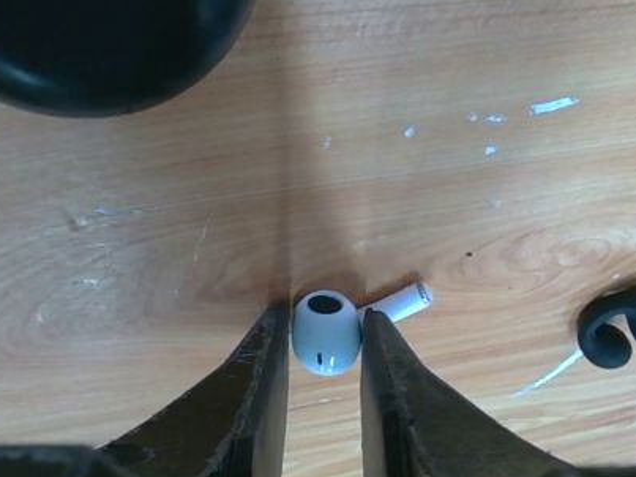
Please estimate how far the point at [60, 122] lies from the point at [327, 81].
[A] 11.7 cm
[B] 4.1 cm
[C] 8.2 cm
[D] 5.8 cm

[B]

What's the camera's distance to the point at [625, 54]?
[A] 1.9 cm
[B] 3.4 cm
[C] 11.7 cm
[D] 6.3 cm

[C]

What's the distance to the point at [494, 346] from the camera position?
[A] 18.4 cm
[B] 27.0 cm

[A]

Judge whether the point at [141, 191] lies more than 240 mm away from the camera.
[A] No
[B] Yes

[A]

